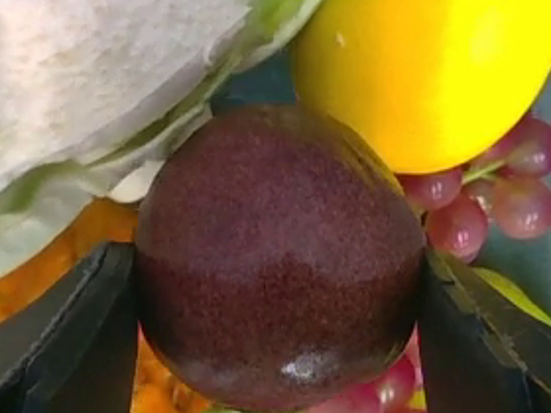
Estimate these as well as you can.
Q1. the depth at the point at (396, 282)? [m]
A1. Looks like 0.131 m.

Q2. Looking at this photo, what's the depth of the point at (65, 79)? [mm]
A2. Depth: 130 mm.

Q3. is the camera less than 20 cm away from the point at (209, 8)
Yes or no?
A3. Yes.

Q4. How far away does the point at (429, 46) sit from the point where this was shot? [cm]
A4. I'd say 16.5 cm.

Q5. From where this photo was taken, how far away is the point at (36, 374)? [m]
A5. I'd estimate 0.088 m.

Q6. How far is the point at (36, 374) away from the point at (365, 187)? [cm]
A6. Approximately 6.5 cm.

